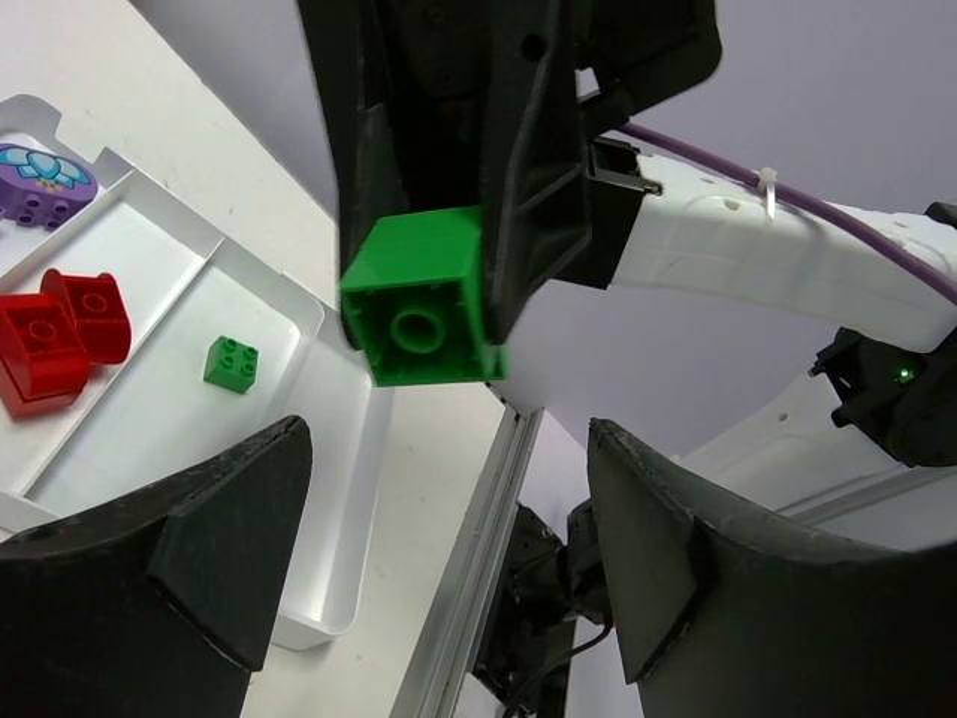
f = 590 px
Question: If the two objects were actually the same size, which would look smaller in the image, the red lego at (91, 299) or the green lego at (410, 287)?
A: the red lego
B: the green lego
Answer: A

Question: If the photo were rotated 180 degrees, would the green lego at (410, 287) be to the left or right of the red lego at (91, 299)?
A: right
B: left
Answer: B

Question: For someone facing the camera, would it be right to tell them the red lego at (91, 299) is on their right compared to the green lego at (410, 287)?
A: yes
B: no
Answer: A

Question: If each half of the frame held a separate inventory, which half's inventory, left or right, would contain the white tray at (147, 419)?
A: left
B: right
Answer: A

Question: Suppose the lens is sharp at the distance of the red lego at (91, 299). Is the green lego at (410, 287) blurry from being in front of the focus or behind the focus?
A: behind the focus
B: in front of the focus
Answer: B

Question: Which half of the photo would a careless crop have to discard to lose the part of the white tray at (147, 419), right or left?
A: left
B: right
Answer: A

